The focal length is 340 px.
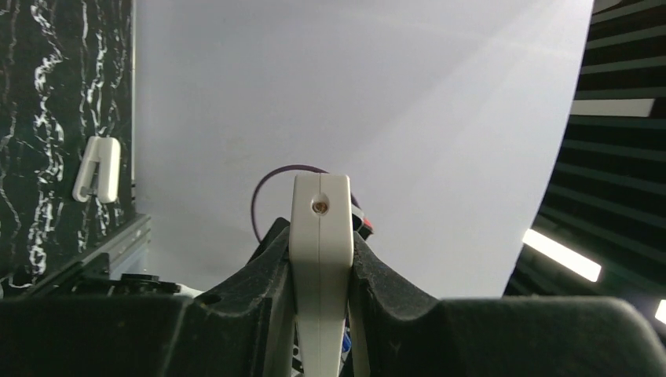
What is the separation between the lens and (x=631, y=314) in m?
0.033

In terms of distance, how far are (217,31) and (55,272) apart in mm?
528

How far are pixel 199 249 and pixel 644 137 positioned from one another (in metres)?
2.281

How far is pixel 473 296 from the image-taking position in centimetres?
91.5

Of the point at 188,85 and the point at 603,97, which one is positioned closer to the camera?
the point at 188,85

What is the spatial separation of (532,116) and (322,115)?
19.14 inches

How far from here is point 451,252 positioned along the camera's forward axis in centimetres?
86.9

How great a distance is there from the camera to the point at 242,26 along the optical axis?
704mm

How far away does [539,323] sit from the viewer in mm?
32

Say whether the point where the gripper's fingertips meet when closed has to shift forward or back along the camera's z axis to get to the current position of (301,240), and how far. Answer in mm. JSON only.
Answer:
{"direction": "back", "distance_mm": 41}

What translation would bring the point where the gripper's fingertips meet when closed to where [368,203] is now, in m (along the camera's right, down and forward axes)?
(0.103, 0.009, 0.668)

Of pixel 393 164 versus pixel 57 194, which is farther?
pixel 393 164

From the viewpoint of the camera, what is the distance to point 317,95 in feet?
2.447

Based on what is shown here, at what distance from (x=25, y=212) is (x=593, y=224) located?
2.642 m

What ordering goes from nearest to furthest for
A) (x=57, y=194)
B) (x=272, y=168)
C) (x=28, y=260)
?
(x=28, y=260), (x=57, y=194), (x=272, y=168)

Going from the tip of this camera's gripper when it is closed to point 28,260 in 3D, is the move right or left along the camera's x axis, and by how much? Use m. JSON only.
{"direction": "left", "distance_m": 0.375}

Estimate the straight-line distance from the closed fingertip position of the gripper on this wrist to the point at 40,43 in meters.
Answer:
0.473

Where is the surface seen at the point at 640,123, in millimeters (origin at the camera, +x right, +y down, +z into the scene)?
(1682, -365, 1798)

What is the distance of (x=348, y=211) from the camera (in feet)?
0.367

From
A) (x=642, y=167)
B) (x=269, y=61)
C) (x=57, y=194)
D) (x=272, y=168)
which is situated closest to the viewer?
(x=57, y=194)

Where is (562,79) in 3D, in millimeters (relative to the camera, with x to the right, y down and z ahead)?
(537, -255, 763)

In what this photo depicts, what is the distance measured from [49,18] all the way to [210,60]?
1.048ft

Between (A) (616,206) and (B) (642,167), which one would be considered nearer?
(B) (642,167)

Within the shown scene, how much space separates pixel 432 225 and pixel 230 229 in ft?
1.619

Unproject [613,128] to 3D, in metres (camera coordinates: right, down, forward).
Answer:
(1.686, -0.373, 1.969)

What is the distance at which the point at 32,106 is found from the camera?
1.324 feet

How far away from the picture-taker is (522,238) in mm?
868
